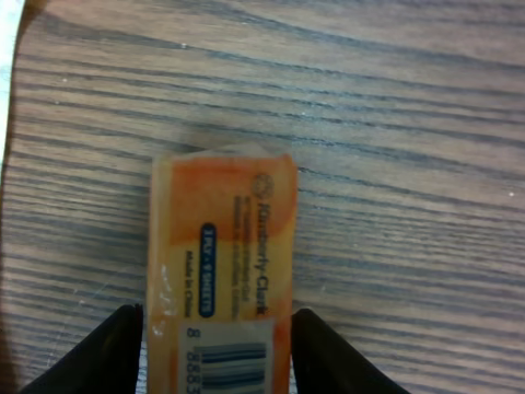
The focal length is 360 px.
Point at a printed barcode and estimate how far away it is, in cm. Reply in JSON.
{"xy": [234, 366], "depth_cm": 7.5}
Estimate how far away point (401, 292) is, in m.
0.11
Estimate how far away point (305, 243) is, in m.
0.11
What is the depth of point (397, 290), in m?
0.11
